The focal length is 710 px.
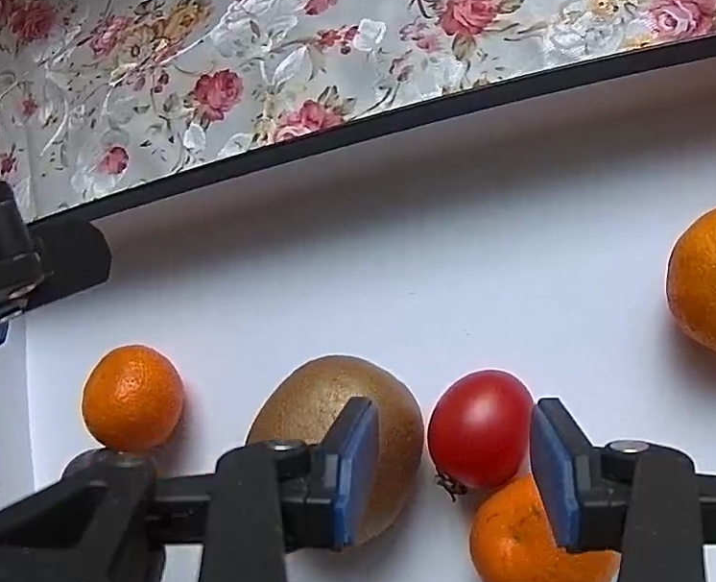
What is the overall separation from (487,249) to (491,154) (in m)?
0.032

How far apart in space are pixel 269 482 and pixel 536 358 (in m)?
0.147

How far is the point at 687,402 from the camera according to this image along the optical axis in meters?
0.197

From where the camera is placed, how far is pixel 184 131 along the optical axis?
29.3cm

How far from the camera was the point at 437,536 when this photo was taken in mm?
218

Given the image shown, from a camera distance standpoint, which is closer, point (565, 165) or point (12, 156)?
point (565, 165)

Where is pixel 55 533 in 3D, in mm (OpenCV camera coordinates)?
(-38, 30, 79)

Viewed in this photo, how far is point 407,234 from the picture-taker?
9.45 inches

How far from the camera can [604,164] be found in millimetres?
219

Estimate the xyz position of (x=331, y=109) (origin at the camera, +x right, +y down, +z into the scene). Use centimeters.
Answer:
(-1.1, -6.8, 26.7)

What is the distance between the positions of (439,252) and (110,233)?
5.10 inches

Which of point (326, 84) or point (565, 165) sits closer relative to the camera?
point (565, 165)

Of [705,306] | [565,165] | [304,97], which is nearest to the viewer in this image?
[705,306]

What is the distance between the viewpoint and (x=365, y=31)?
0.882 feet

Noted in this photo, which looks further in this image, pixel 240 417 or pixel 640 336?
pixel 240 417

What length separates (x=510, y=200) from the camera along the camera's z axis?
0.750 feet

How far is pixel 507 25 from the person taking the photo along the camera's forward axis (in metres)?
0.245

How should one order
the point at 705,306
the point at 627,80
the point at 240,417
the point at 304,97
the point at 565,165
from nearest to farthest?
the point at 705,306 < the point at 627,80 < the point at 565,165 < the point at 240,417 < the point at 304,97

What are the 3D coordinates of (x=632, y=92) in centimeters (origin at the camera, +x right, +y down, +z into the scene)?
(8.4, -6.1, 20.2)

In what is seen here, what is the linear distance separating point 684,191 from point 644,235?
20 mm

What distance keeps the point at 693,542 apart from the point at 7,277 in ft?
0.339

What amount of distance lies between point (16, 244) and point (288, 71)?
0.612 ft

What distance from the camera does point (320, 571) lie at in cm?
23.1
